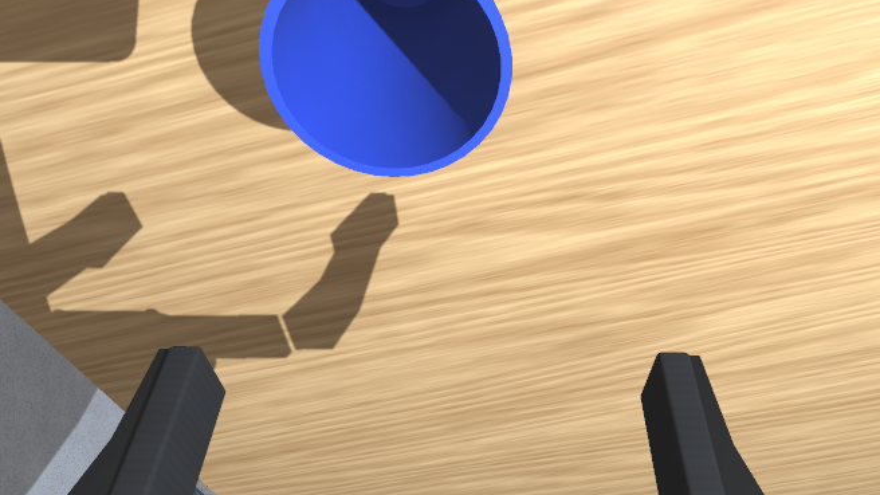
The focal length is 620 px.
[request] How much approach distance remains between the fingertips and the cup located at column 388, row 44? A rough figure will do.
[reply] 14 centimeters
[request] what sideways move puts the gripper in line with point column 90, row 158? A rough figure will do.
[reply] left by 17 centimeters
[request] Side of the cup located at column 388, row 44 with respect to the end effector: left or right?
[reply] left
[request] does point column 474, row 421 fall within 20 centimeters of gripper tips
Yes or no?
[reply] no
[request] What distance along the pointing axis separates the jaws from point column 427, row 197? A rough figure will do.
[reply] 17 centimeters
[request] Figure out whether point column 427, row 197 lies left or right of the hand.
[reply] left
